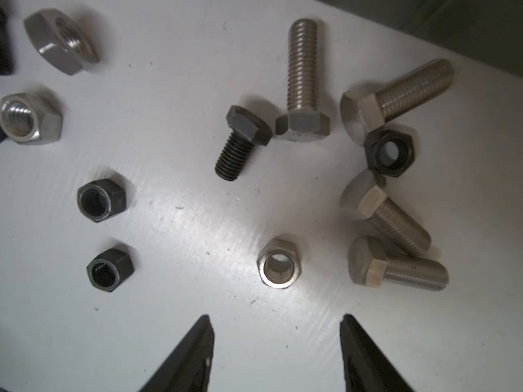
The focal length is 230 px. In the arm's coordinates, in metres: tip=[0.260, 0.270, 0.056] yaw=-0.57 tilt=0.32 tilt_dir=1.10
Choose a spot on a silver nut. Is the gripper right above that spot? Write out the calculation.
Silver nut: pixel (279, 262)
Spot straight below the gripper: (275, 286)
Offset right in the image ~ 0.002 m
Offset up in the image ~ 0.011 m
Image right, in the arm's axes = (cos(yaw), sin(yaw)) = (cos(-0.57), sin(-0.57)) = (0.842, -0.540)
Image up, in the arm's axes = (-sin(yaw), cos(yaw)) = (0.540, 0.842)
Move = offset right * image right + offset up * image up = 0.002 * (0.842, -0.540) + 0.011 * (0.540, 0.842) = (0.008, 0.008) m
New position = tip + move = (0.260, 0.270) + (0.008, 0.008) = (0.268, 0.278) m
Length of the move = sqrt(0.008**2 + 0.008**2) = 0.011 m
Lined up (within 0.02 m)? 0.011 < 0.02, so yes
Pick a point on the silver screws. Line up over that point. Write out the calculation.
Silver screws: pixel (401, 269)
Spot straight below the gripper: (275, 286)
Offset right in the image ~ 0.065 m
Offset up in the image ~ 0.015 m
Image right, in the arm's axes = (cos(yaw), sin(yaw)) = (cos(-0.57), sin(-0.57)) = (0.842, -0.540)
Image up, in the arm's axes = (-sin(yaw), cos(yaw)) = (0.540, 0.842)
Move = offset right * image right + offset up * image up = 0.065 * (0.842, -0.540) + 0.015 * (0.540, 0.842) = (0.063, -0.022) m
New position = tip + move = (0.260, 0.270) + (0.063, -0.022) = (0.323, 0.248) m
Length of the move = sqrt(0.063**2 + (-0.022)**2) = 0.067 m
Lined up before the move (within 0.02 m)? 0.067 >= 0.02, so no
